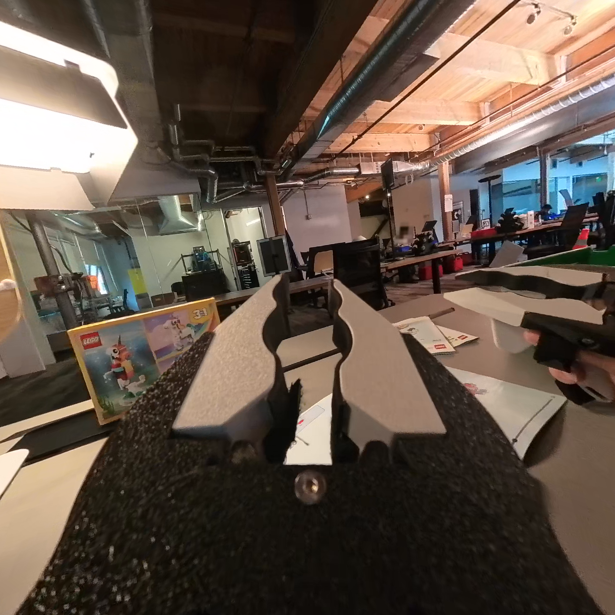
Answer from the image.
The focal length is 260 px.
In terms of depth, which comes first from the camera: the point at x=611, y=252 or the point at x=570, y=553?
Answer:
the point at x=570, y=553
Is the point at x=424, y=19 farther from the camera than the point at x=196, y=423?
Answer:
yep
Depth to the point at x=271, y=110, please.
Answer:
about 3.83 m
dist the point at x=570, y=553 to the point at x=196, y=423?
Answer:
about 0.21 m
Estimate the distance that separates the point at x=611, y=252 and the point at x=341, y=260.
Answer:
about 1.73 m
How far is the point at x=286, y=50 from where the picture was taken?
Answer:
about 3.15 m
